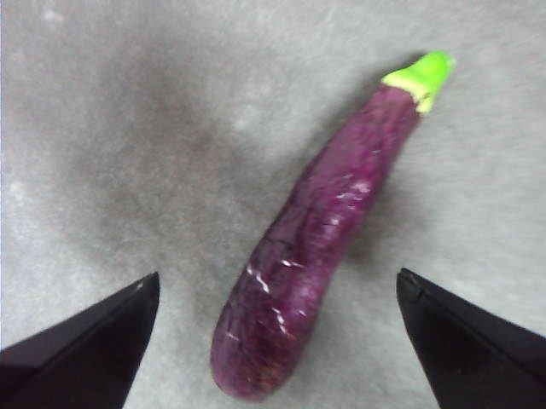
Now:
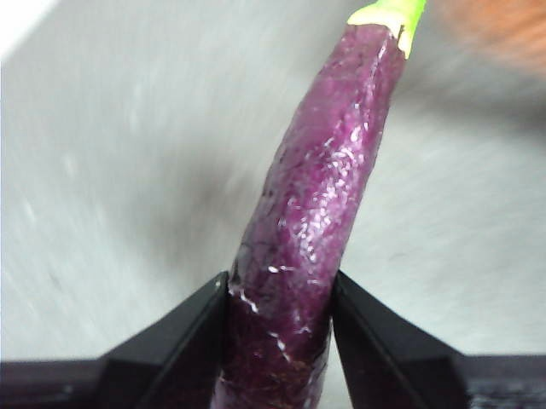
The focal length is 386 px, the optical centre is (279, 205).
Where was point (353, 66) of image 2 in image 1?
moved
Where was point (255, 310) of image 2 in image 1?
moved
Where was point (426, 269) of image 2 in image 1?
out of view
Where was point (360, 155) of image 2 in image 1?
moved
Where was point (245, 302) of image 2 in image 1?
moved
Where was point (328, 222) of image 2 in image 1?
moved
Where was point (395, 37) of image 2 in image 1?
moved
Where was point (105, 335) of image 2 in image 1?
hidden
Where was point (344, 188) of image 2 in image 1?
moved
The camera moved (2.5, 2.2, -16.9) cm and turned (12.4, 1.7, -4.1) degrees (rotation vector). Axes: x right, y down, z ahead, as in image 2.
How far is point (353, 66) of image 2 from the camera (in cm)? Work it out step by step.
In image 1: it moved, so can't triangulate
Depth ≈ 12.1 cm
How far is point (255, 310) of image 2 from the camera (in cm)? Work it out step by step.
In image 1: it moved, so can't triangulate
Depth ≈ 10.7 cm
